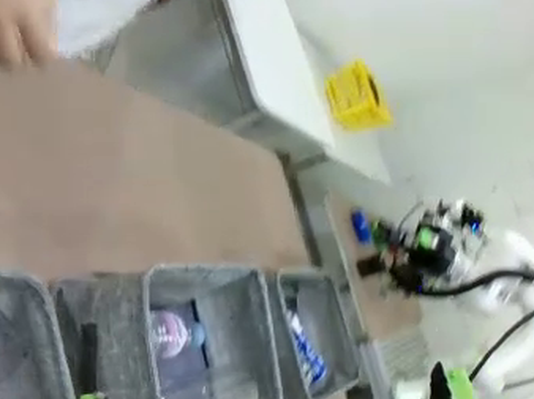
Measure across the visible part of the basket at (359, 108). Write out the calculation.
Real size ~ 27.8 cm
Edge pixels: (340, 71), (369, 129)
Size in the image = sqrt((369 - 340)**2 + (129 - 71)**2) = 65 px
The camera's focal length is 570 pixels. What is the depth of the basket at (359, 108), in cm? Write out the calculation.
Depth = focal length * real size / size in the image = 570 * 27.8 / 65 = 243.8 cm
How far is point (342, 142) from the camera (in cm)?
224.7
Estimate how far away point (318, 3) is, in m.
2.383
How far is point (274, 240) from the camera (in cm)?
111.6
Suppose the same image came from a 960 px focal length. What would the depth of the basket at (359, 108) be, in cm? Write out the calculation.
Depth = focal length * real size / size in the image = 960 * 27.8 / 65 = 410.6 cm
